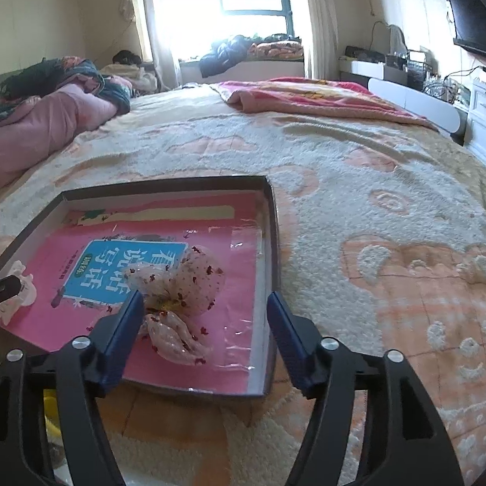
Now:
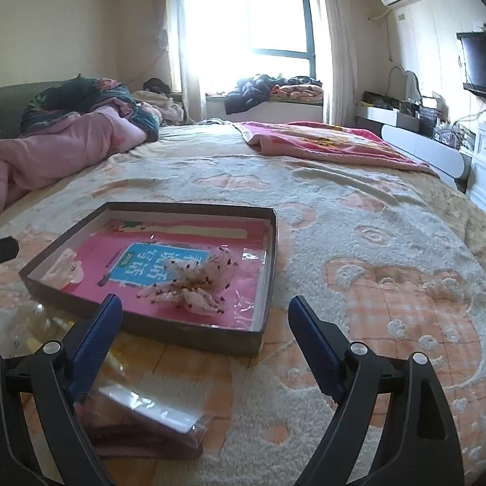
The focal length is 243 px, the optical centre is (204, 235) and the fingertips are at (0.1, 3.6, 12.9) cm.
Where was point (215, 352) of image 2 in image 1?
[201, 405]
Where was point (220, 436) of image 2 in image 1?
out of view
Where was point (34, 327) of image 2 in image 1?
out of view
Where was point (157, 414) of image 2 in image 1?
out of view
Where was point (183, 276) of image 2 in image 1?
[148, 291]
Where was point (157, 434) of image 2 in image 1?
out of view
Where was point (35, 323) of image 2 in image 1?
out of view
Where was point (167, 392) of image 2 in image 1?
[143, 464]
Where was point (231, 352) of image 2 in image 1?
[223, 404]
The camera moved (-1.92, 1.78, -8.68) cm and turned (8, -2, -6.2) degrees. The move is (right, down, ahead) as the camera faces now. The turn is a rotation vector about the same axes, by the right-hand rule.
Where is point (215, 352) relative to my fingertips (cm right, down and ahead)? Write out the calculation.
Match in image 1: (201, 405)
Lens distortion: too large to triangulate
Depth ≈ 19.3 cm
Right of the camera ≈ 0.9 cm
Down from the camera ≈ 10.2 cm
Offset = (right, down, depth) - fingertips = (0.9, 10.2, 19.3) - (0.1, 3.6, 12.9) = (0.8, 6.6, 6.4) cm
Would the fingertips close on that exact spot? no
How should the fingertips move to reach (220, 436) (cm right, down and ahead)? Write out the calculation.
Match in image 1: out of view, so can't triangulate
Depth ≈ 12.4 cm
Right of the camera ≈ 1.1 cm
Down from the camera ≈ 13.9 cm
Offset = (right, down, depth) - fingertips = (1.1, 13.9, 12.4) - (0.1, 3.6, 12.9) = (1.0, 10.3, -0.5) cm
Would the fingertips close on that exact spot? no
